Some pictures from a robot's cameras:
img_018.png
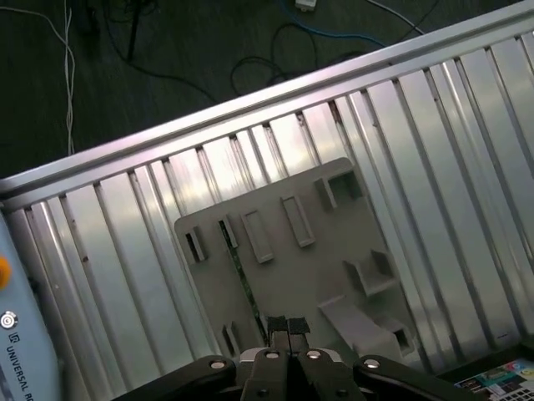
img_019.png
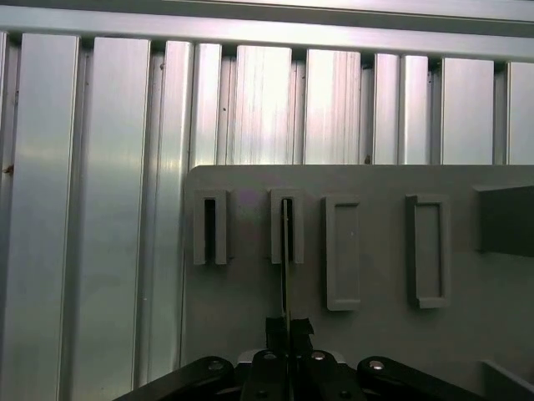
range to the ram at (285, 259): 6.1 in
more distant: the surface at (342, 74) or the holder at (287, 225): The surface at (342, 74)
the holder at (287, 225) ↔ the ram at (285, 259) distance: 0.6 in
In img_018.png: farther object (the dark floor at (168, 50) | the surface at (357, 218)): The dark floor at (168, 50)
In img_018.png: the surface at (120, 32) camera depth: 47.1 in
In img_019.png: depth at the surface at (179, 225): 7.2 in
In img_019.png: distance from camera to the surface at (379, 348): 6.9 in
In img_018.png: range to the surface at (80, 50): 46.9 in
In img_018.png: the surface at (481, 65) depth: 15.1 in
